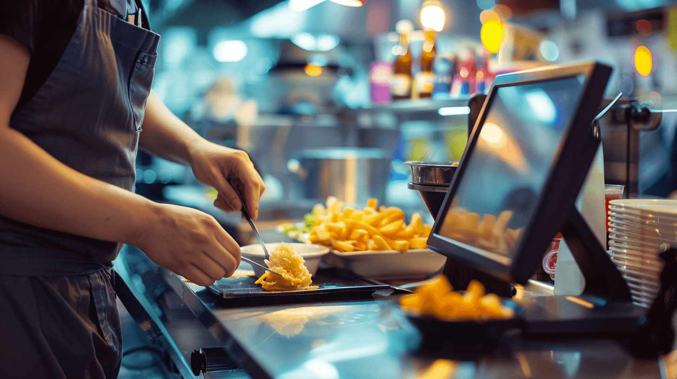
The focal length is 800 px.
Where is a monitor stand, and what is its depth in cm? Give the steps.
Pixel: (594, 298)
Edges: (574, 334), (598, 240)
Size in pixels = sqrt((598 - 574)^2 + (334 - 240)^2) = 97 px
Physical size ≈ 13.0 cm
Distance from the camera = focal length * physical size / size in pixels = 800 * 13.0 / 97 = 107.2 cm
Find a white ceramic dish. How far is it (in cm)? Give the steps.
Pixel: (388, 263)
Edges: (325, 260), (442, 264)
Size in pixels = sqrt((442 - 325)^2 + (264 - 260)^2) = 117 px
Physical size ≈ 20.8 cm
Distance from the camera = focal length * physical size / size in pixels = 800 * 20.8 / 117 = 142.2 cm
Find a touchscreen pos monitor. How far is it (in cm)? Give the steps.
Pixel: (534, 190)
Edges: (523, 72), (546, 330)
Size in pixels = sqrt((546 - 523)^2 + (330 - 72)^2) = 259 px
Physical size ≈ 34.7 cm
Distance from the camera = focal length * physical size / size in pixels = 800 * 34.7 / 259 = 107.2 cm
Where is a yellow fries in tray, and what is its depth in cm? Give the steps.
Pixel: (368, 229)
Edges: (315, 225), (429, 231)
Size in pixels = sqrt((429 - 315)^2 + (231 - 225)^2) = 114 px
Physical size ≈ 20.9 cm
Distance from the camera = focal length * physical size / size in pixels = 800 * 20.9 / 114 = 146.7 cm
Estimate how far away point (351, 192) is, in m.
2.90
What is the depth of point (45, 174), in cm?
106.6
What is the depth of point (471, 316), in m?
1.00
